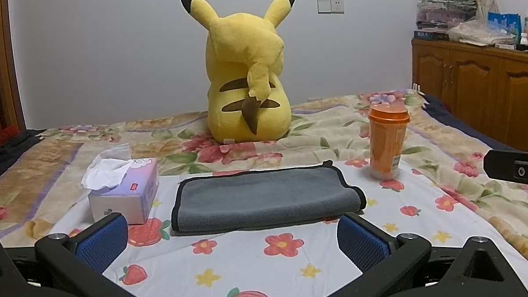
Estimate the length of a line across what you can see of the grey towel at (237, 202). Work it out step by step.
Physical span ≈ 29.8 cm
Edges: (171, 210), (359, 188)
Span in the image = √((359 - 171)² + (210 - 188)²) = 189 px
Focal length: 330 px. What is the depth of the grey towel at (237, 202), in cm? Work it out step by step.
Depth = focal length · physical span / span in the image = 330 · 29.8 / 189 = 52.0 cm
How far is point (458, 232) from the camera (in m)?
0.387
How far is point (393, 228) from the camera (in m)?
0.432
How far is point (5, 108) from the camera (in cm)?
84.6
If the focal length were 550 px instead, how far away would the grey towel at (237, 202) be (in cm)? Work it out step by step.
Depth = focal length · physical span / span in the image = 550 · 29.8 / 189 = 86.7 cm
